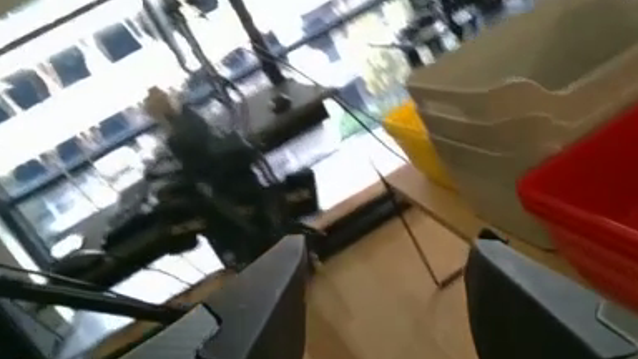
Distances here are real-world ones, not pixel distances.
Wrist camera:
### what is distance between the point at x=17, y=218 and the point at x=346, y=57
243.4 cm

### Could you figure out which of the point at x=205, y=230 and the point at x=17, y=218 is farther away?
the point at x=17, y=218

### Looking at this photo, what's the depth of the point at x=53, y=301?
76.5 cm

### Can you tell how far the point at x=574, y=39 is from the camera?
45.0 cm

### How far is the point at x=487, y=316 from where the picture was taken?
9.2 cm

